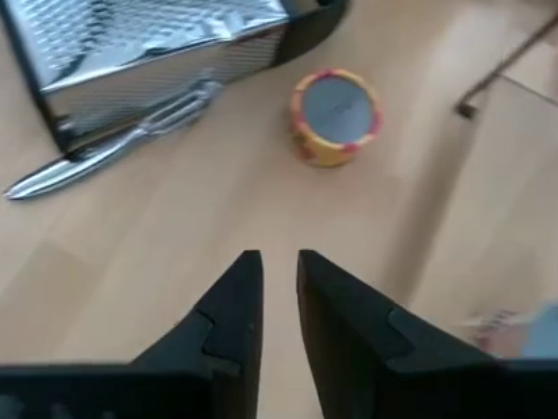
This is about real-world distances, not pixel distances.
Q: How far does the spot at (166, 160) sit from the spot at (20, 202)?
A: 0.102 m
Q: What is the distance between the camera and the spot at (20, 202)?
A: 0.282 m
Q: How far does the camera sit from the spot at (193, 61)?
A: 0.282 m
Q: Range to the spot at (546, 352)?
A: 0.217 m
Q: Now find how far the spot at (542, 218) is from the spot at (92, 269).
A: 0.295 m
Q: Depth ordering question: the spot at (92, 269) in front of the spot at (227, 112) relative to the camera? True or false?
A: True
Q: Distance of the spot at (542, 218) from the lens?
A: 0.300 m
